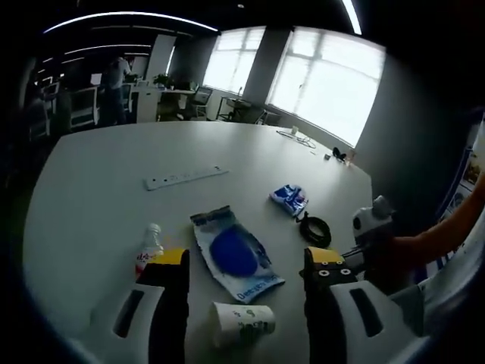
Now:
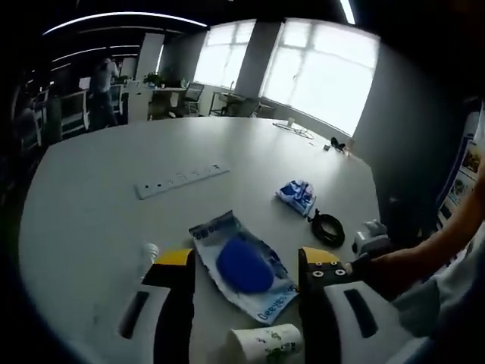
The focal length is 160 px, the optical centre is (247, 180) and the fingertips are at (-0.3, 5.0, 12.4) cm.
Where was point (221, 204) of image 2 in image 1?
[219, 199]
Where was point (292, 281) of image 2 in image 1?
[273, 272]
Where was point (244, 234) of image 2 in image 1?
[237, 227]
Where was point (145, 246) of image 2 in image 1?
[149, 225]
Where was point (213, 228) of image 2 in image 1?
[211, 218]
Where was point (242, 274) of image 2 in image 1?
[230, 260]
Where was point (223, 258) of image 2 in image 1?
[216, 244]
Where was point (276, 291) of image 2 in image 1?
[258, 278]
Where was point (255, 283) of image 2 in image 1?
[240, 268]
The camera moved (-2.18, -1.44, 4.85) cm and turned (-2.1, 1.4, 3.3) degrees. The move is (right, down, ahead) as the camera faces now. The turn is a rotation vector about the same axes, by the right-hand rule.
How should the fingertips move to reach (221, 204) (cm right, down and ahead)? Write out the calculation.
In image 1: (219, 199)
Lens distortion: small
Corrected for the turn = (219, 199) rotated by (2.1, -1.4, -3.3) degrees = (216, 195)
Parallax in y = 195 - 204 = -9 px, too small to triangulate
Estimated depth ≈ 37.5 cm
Right of the camera ≈ -6.1 cm
Down from the camera ≈ 5.8 cm
Offset = (right, down, depth) - fingertips = (-6.1, 5.8, 37.5) - (-0.3, 5.0, 12.4) = (-5.8, 0.8, 25.1) cm
Between the fingers? no
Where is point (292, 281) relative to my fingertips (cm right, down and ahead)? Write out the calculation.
In image 1: (273, 272)
Lens distortion: too large to triangulate
Estimated depth ≈ 23.6 cm
Right of the camera ≈ 8.0 cm
Down from the camera ≈ 18.2 cm
Offset = (right, down, depth) - fingertips = (8.0, 18.2, 23.6) - (-0.3, 5.0, 12.4) = (8.3, 13.2, 11.2) cm
Between the fingers? no
